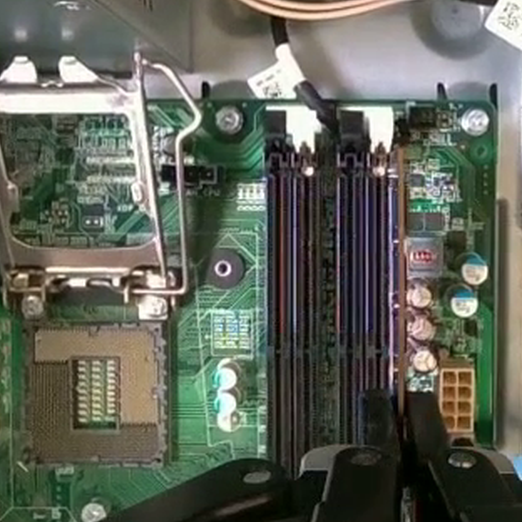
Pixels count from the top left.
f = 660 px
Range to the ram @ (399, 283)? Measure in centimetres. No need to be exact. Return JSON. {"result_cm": 19}
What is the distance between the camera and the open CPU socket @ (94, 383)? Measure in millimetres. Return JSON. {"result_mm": 193}
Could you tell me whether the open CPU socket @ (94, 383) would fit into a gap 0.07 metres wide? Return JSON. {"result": true}
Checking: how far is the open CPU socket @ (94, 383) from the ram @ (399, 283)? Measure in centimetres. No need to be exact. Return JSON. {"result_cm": 9}
